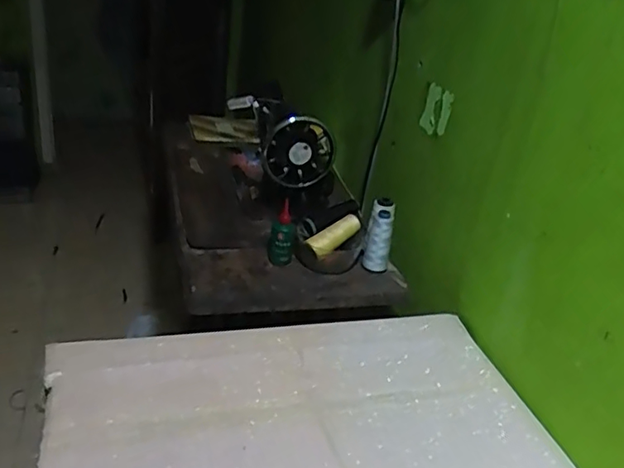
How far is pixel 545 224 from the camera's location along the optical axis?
2.443ft

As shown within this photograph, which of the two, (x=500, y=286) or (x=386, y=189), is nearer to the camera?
(x=500, y=286)

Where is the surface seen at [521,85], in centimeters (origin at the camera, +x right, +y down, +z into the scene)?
(28.0, -19.8, 77.4)

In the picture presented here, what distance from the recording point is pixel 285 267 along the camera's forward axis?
3.337ft

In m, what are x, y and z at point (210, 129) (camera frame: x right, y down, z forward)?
(-0.265, -0.274, 1.518)

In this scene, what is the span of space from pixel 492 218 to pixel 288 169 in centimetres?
37.3

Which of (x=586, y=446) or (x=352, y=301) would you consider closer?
(x=586, y=446)

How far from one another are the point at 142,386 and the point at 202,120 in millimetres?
981

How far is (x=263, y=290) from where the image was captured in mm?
951

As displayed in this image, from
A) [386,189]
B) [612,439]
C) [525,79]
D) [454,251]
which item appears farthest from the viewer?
[386,189]

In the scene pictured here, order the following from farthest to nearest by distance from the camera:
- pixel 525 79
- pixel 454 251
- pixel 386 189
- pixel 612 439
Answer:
pixel 386 189 > pixel 454 251 > pixel 525 79 > pixel 612 439

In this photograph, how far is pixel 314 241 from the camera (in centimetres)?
100.5

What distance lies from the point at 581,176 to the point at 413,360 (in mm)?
333

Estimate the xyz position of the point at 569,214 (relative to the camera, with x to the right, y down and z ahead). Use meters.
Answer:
(0.312, -0.024, 0.702)

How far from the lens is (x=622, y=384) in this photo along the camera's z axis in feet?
2.06

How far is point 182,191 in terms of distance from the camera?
3.918 feet

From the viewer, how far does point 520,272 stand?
79.2cm

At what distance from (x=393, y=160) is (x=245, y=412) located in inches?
22.06

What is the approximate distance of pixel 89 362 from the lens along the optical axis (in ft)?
2.46

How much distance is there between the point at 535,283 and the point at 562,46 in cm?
29.6

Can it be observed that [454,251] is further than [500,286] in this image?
Yes

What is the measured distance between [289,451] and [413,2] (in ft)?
2.45

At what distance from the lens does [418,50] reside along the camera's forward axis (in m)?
1.00
